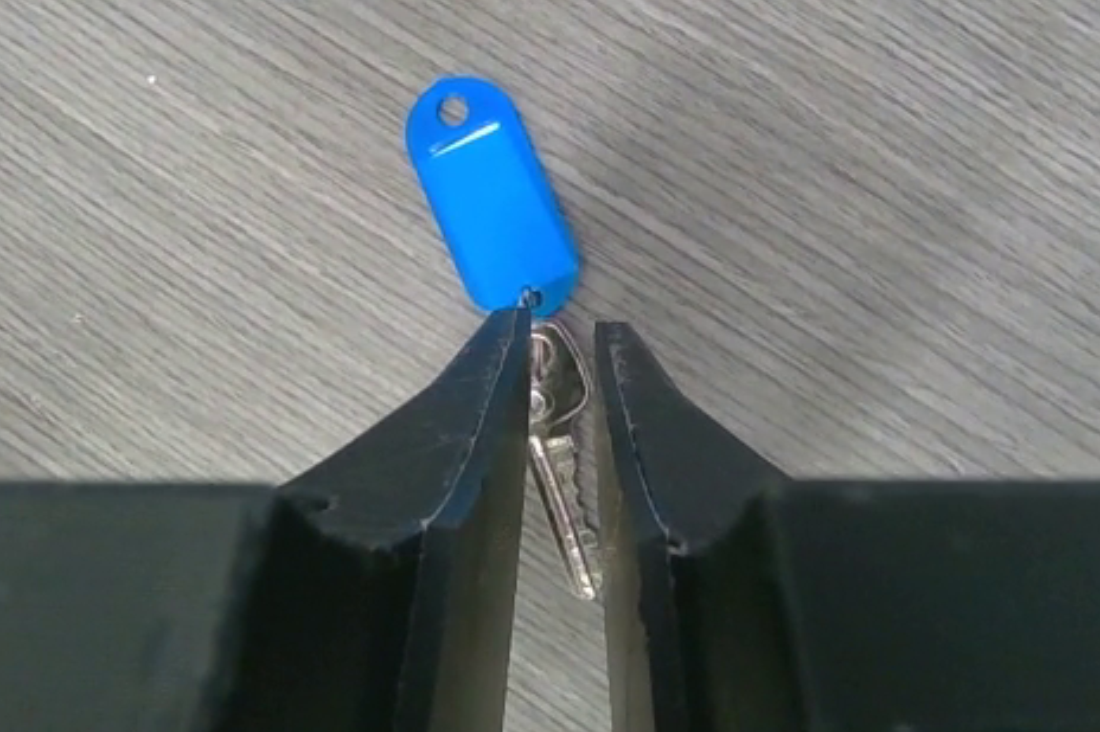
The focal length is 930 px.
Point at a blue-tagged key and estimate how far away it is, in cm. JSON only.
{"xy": [477, 164], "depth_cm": 17.5}
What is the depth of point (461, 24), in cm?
18.1
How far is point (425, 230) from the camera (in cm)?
17.9
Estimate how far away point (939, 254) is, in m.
0.175
